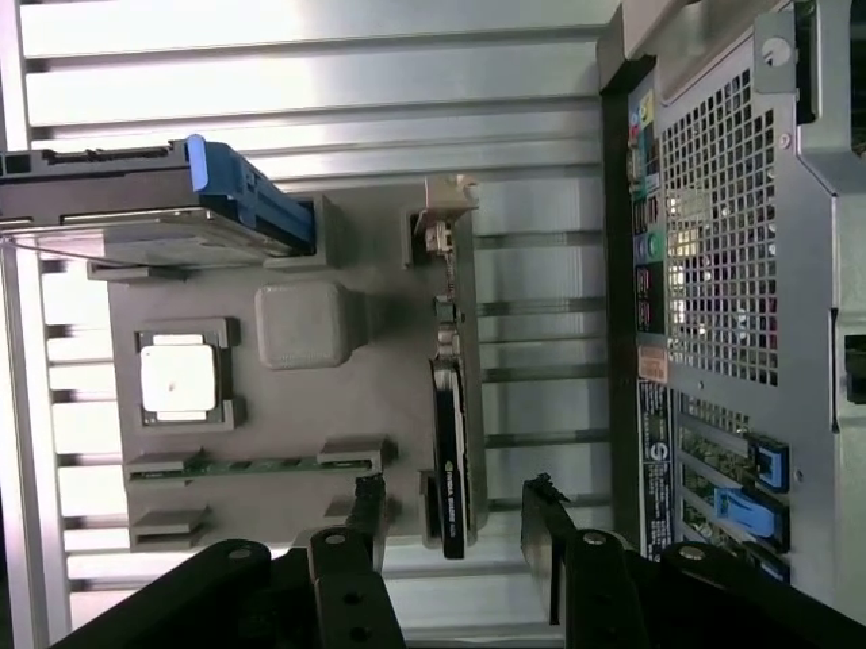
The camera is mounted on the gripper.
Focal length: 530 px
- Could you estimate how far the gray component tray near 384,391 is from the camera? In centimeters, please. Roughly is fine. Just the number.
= 32
